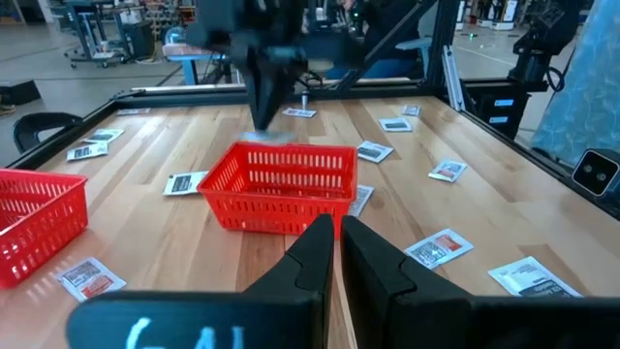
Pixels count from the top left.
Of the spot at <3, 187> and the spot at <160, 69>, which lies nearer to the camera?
The spot at <3, 187>, it seems.
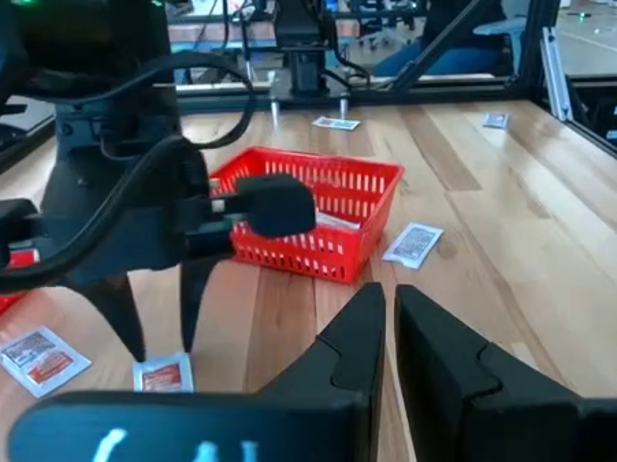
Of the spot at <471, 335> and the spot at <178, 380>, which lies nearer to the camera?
The spot at <471, 335>, it seems.
